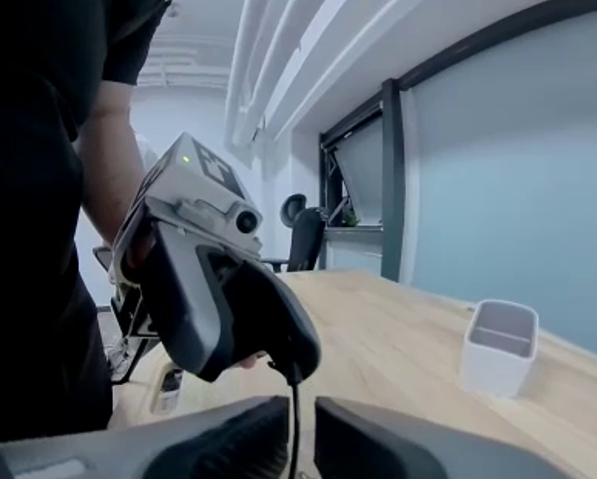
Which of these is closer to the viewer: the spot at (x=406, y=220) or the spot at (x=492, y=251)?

spot at (x=492, y=251)

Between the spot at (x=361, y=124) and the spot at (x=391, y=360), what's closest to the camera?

spot at (x=391, y=360)

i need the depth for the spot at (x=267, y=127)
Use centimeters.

253.6

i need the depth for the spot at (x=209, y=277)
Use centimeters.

10.9

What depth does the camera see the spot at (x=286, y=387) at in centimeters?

25.8

